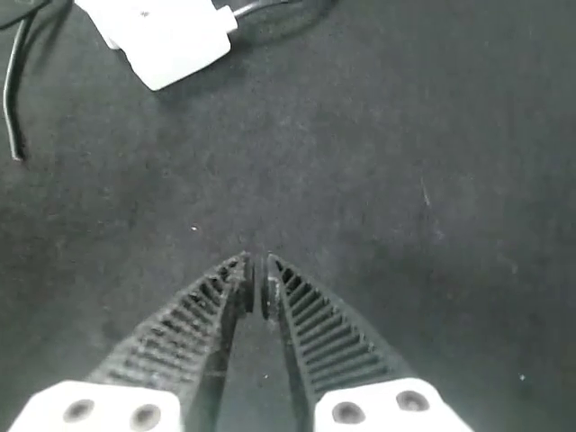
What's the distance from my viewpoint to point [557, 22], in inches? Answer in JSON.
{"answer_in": 8.0}
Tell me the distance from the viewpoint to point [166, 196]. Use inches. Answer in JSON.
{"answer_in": 7.8}
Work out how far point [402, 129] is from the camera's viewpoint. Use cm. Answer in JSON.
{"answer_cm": 19.6}
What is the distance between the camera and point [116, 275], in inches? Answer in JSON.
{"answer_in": 7.5}
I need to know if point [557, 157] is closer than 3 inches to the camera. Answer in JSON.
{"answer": false}
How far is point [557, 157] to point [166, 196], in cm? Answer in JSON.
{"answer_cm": 18.1}
